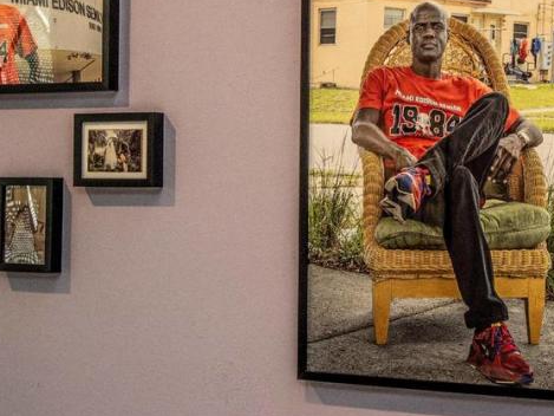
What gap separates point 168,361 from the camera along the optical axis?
2032 millimetres

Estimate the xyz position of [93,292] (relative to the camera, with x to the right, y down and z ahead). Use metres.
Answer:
(-0.41, 0.19, 2.10)

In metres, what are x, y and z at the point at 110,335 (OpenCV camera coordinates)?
(-0.37, 0.28, 2.09)

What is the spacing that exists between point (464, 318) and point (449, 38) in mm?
533

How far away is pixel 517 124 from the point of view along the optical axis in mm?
1686

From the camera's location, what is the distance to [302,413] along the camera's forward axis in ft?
6.25

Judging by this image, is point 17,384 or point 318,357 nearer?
point 318,357

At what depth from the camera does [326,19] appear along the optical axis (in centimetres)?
182

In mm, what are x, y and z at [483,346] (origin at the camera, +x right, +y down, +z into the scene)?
(384, 258, 1692)

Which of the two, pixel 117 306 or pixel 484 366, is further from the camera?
pixel 117 306

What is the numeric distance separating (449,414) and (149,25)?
1.04 meters

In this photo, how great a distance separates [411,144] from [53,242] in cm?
85

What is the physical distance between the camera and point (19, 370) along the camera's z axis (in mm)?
2189

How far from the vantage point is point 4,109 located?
2181 millimetres

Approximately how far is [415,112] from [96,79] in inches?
28.8

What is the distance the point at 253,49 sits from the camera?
6.34ft

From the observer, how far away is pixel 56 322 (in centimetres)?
215

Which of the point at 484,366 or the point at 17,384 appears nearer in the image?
the point at 484,366

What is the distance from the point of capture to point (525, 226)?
5.50 ft

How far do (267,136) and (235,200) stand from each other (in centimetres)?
15

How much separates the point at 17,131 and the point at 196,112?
0.46m
